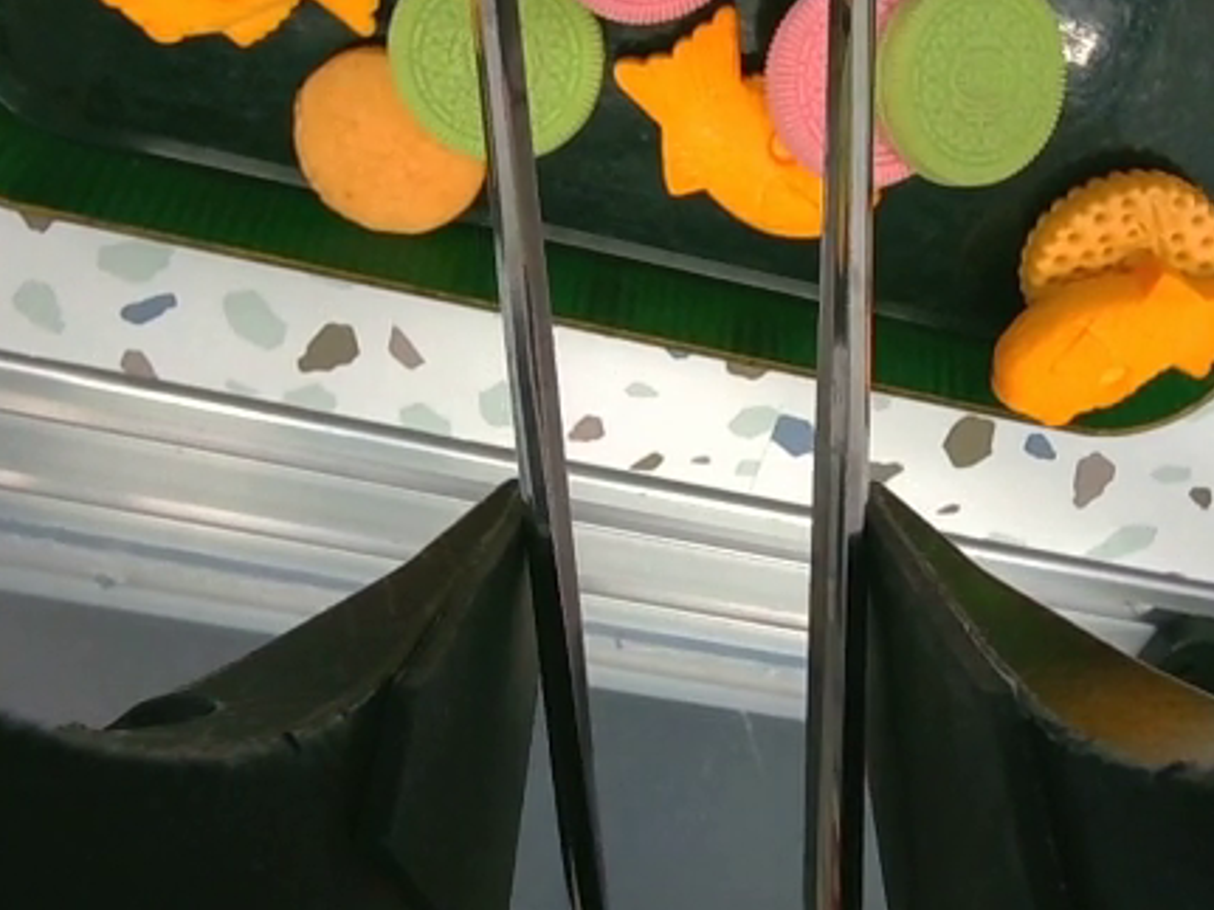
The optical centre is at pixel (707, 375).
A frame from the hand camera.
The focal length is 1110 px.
(1) Estimate where the orange cookie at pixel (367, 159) is relative to the camera in 3D, returning x, y, z in centimetres with axes x right, y down, z forward.
Solution: (-7.5, -4.8, 24.6)
